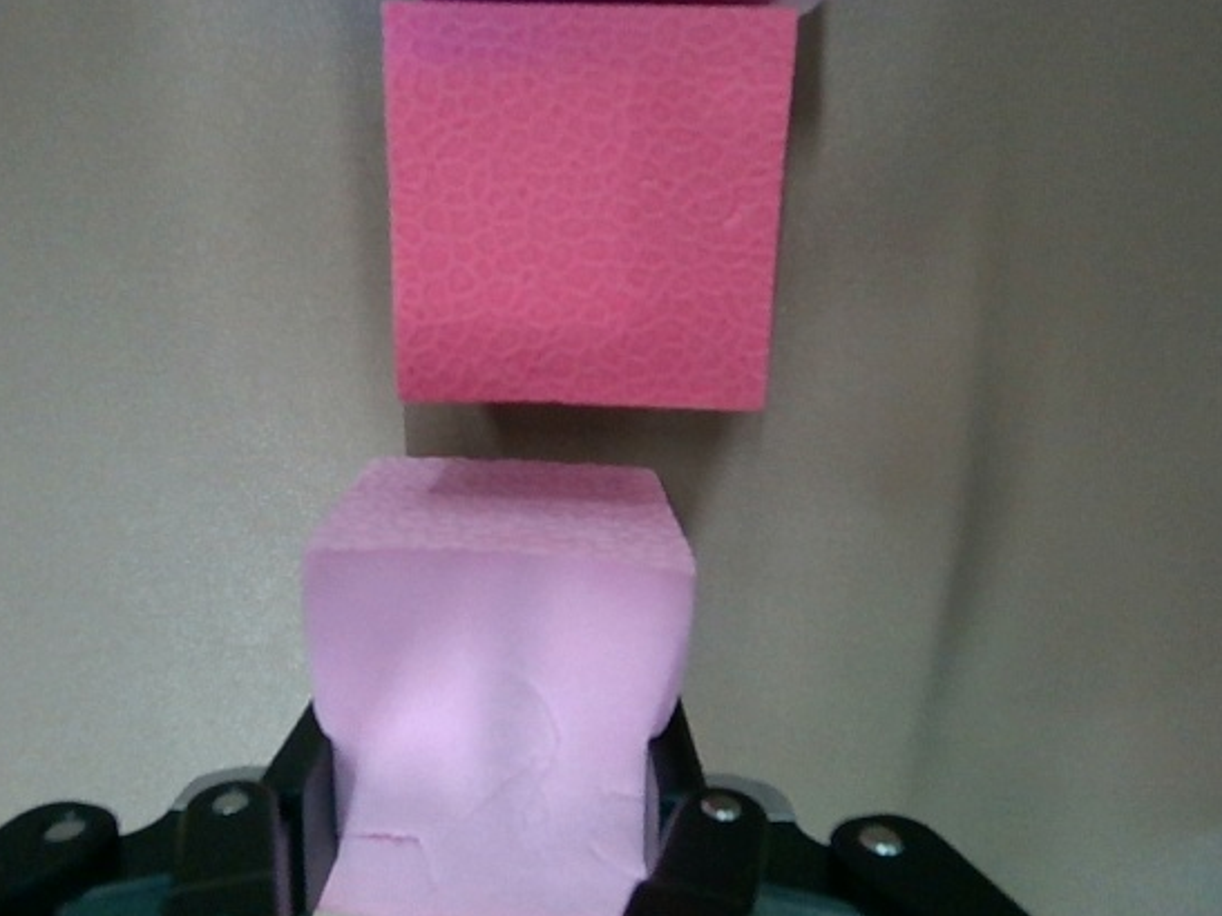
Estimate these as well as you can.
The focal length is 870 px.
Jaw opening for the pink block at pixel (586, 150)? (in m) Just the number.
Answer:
0.058
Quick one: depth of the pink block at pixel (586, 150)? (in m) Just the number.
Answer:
0.127
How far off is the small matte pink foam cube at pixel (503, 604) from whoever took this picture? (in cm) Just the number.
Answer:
12.7
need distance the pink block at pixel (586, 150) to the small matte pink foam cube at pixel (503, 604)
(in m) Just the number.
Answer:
0.068
